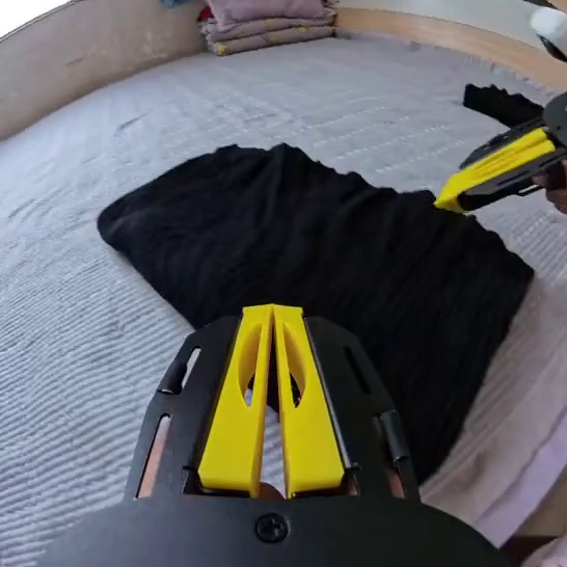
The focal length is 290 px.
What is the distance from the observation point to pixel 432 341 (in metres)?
0.193

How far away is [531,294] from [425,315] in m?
0.138

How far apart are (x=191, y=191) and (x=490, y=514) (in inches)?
16.58

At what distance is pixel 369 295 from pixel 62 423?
0.276 meters

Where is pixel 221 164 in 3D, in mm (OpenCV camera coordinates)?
(-83, -162, 375)

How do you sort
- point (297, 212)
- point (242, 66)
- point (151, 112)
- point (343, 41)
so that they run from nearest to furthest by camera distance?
point (297, 212) → point (151, 112) → point (242, 66) → point (343, 41)

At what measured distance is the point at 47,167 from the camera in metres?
0.582

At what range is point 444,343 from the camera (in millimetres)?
191

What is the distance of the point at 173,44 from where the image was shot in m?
1.283

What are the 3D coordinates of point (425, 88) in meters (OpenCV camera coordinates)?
(0.369, -0.513, 0.619)

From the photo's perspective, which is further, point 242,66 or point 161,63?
point 161,63

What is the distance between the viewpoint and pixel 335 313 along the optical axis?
214 millimetres

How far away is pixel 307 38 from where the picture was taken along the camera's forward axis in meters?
1.157

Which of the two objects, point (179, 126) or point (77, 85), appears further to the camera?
point (77, 85)

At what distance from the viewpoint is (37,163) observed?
2.076ft

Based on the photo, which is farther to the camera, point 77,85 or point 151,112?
point 77,85

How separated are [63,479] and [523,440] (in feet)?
1.172

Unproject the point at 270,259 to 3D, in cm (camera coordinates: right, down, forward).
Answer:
(-1.1, -2.1, 25.0)

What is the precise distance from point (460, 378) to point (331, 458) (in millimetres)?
161

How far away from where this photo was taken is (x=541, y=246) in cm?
26.1

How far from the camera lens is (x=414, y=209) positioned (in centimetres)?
27.3

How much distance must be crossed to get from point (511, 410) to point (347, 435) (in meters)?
0.196

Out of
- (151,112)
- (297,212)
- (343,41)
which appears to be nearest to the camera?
(297,212)
